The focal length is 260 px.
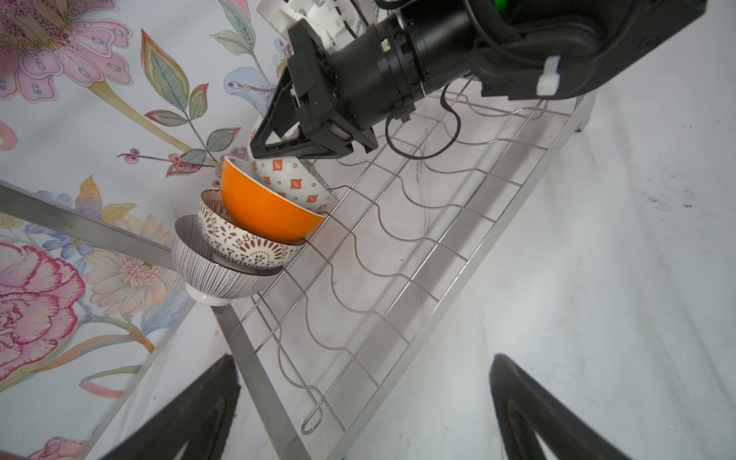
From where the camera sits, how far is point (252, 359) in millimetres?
241

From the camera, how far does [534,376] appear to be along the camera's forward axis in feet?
0.630

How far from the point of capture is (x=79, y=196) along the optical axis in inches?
12.26

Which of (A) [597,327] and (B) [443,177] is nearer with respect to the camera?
(A) [597,327]

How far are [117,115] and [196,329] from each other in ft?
0.907

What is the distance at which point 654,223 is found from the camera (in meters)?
0.202

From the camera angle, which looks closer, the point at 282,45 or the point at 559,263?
the point at 559,263

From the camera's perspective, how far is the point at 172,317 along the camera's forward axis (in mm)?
421

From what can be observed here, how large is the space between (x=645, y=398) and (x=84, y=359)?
0.604m

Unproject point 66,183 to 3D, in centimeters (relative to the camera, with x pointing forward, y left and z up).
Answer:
(30.0, 34.8, 4.3)

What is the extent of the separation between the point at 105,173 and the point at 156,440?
1.295ft

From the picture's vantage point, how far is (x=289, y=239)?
0.865 feet

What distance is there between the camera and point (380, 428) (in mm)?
218

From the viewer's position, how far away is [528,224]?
0.790ft

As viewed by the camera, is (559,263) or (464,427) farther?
(559,263)

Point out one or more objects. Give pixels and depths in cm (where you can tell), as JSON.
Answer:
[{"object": "green-patterned bowl", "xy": [294, 183], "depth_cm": 24.0}, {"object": "orange bowl", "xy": [263, 202], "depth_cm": 23.2}, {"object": "brown-lace bowl", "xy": [242, 242]}, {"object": "striped bowl", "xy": [214, 275], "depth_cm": 22.7}]

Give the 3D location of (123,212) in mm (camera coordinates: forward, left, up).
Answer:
(345, 323, 13)

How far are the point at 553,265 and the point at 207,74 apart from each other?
0.474 metres
